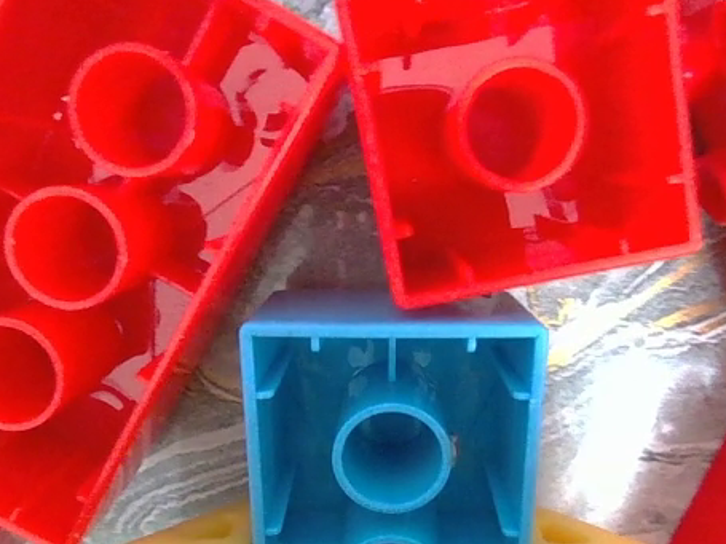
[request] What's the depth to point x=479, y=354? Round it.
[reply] 0.08 metres
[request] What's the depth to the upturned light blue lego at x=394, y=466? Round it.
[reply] 0.08 metres
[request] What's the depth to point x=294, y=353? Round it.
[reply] 0.08 metres
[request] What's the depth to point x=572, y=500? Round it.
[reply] 0.09 metres
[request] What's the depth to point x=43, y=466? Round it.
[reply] 0.08 metres
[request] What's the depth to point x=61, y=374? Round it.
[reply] 0.07 metres
